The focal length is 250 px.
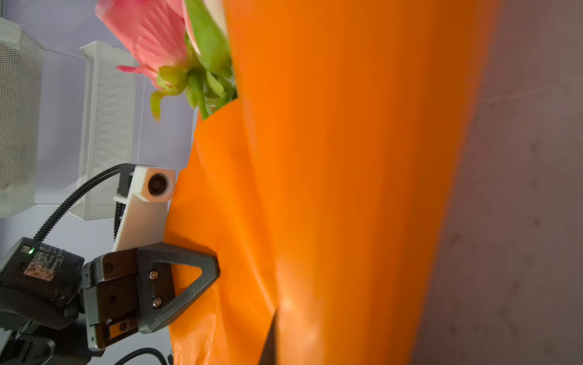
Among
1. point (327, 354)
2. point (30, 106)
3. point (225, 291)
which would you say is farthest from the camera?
point (30, 106)

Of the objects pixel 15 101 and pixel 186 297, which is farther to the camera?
pixel 15 101

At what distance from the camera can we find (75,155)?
0.585 m

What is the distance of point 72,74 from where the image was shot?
565mm

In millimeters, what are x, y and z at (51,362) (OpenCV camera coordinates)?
(-239, 168, 255)

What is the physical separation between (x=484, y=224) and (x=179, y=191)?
23.9cm

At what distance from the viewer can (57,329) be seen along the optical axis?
0.856 feet

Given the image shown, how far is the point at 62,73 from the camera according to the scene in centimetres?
55.7

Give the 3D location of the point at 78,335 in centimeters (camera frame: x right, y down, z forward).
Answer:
(-22.7, 15.1, 27.1)

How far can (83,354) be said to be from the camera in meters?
0.269

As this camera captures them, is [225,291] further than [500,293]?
Yes

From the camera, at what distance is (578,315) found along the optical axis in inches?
1.82

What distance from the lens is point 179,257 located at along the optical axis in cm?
20.9

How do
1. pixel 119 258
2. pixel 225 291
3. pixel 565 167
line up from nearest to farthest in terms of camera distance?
pixel 565 167 < pixel 225 291 < pixel 119 258

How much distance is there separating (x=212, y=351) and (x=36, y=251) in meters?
0.188

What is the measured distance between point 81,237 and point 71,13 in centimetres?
48.9

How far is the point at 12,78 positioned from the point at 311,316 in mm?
661

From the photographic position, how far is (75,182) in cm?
59.1

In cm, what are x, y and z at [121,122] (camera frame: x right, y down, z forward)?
(-35.8, -11.9, 52.3)

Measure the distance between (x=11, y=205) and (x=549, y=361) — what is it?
70.6 centimetres

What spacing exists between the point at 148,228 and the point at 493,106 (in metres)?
0.272

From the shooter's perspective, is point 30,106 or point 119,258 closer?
point 119,258

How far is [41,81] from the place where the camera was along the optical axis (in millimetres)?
538
